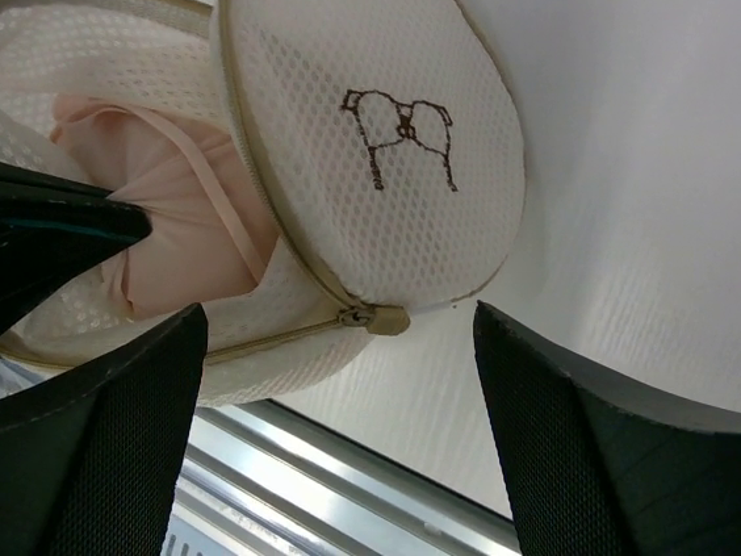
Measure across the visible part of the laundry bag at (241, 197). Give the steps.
Physical size ≈ 13.2 cm
Opposite edges: (200, 3), (282, 391)
Size in the image = √((282 - 200)² + (391 - 3)²) = 397 px
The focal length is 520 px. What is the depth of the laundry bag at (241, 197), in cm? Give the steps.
Distance from the camera = focal length × physical size / size in the image = 520 × 13.2 / 397 = 17.3 cm
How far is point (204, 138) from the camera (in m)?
0.17
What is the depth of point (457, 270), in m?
0.19
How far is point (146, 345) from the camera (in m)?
0.11
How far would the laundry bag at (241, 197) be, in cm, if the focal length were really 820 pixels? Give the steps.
Distance from the camera = focal length × physical size / size in the image = 820 × 13.2 / 397 = 27.3 cm
